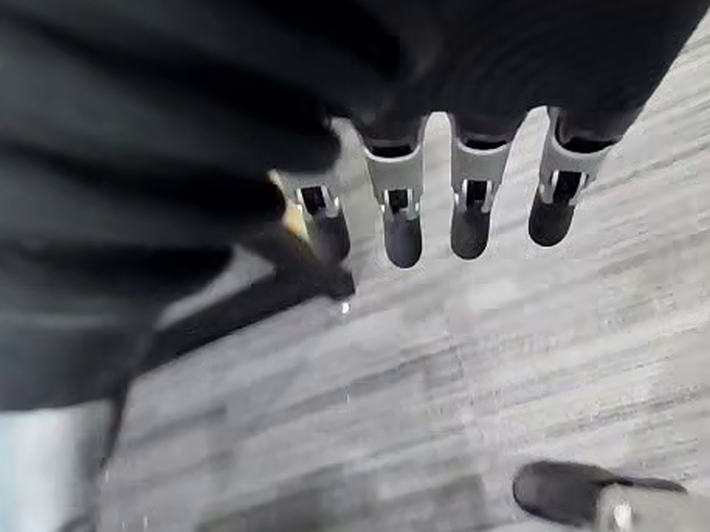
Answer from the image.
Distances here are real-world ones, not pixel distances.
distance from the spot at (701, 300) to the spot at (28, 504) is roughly 70 cm
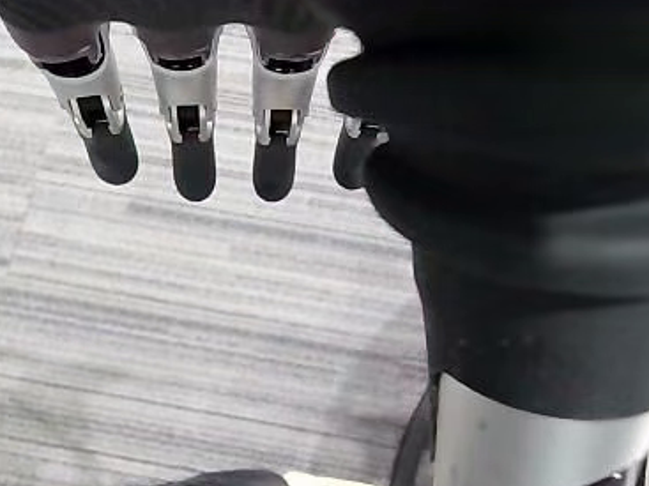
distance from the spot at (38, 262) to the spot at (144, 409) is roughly 22 cm
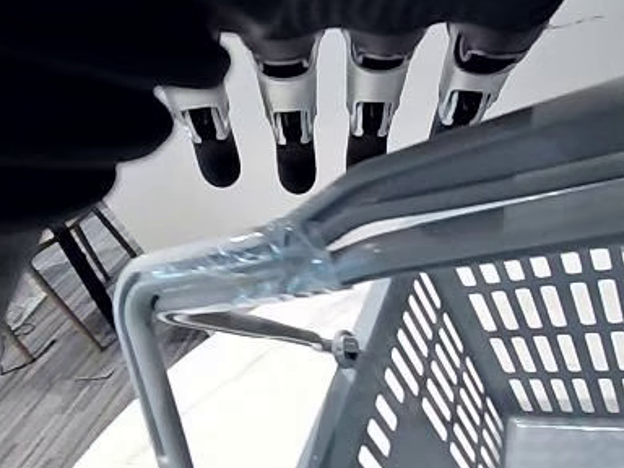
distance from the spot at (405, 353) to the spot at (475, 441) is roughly 10 cm
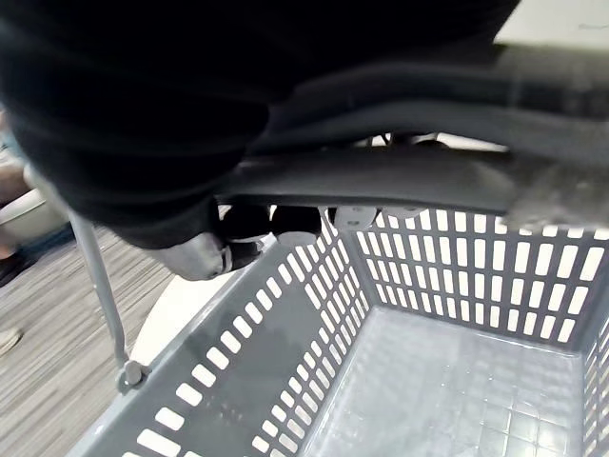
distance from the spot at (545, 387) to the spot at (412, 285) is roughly 14 cm
